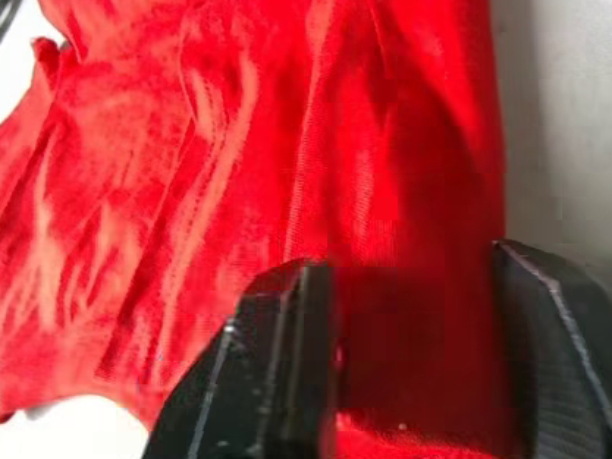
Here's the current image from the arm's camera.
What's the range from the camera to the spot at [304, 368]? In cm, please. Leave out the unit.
6.5
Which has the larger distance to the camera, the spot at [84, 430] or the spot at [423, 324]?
spot at [84, 430]
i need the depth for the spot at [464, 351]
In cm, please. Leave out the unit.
8.7
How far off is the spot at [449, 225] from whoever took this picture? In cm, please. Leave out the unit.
9.9
